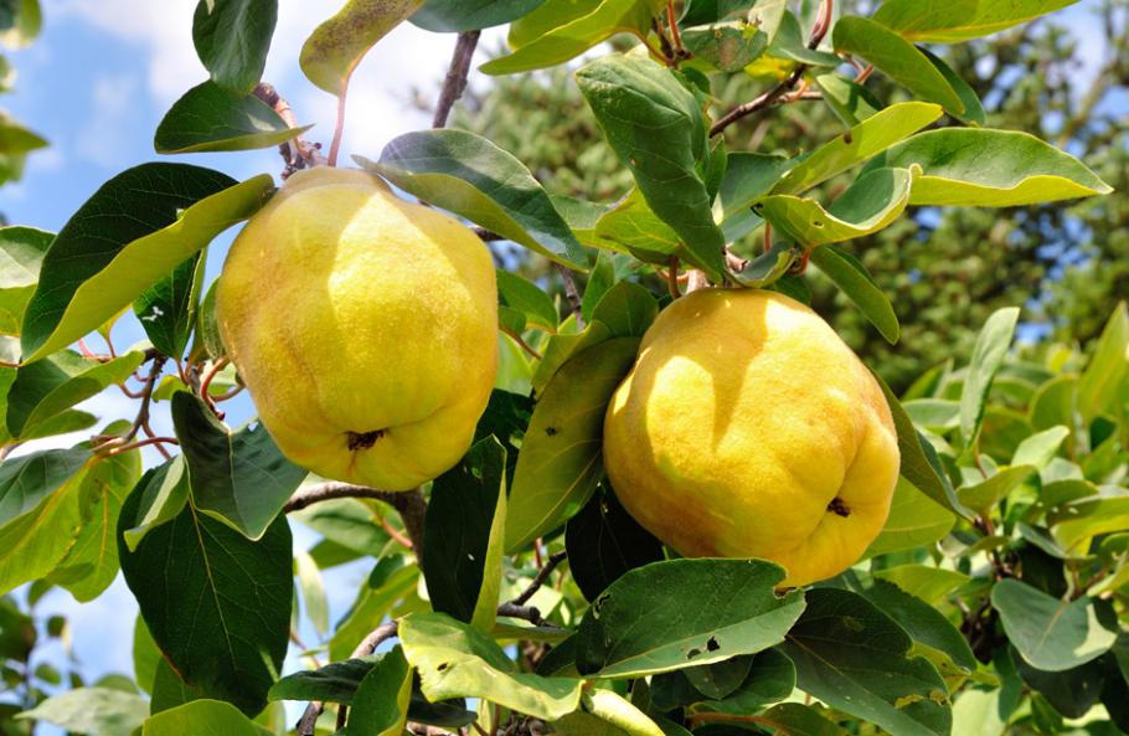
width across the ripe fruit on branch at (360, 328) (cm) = 8.9
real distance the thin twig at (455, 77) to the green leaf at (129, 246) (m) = 0.196
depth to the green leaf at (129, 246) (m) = 0.511
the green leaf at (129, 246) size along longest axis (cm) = 8.6
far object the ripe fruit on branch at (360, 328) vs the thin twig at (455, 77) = thin twig
